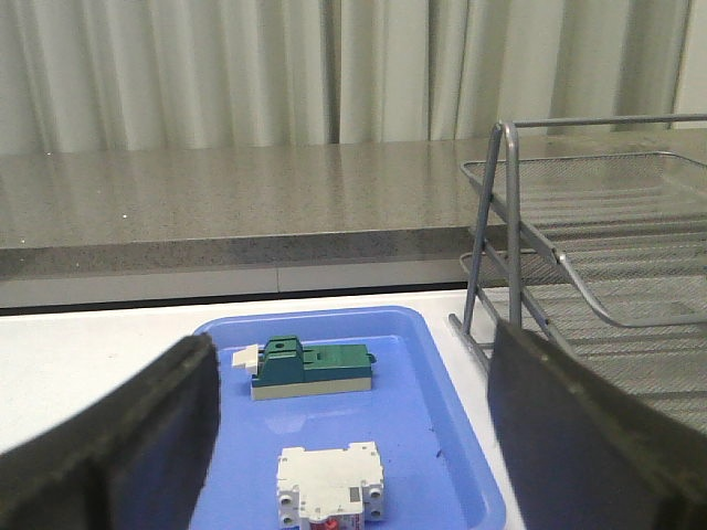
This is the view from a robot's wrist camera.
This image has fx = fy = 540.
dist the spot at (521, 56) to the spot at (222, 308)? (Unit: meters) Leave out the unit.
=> 0.878
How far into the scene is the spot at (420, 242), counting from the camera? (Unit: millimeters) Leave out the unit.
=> 724
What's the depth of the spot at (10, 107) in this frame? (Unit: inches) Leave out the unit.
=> 45.6
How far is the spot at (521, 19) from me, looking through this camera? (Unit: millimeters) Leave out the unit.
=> 1169
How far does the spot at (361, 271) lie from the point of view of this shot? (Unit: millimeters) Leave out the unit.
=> 741
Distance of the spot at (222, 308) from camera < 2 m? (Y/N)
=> Y
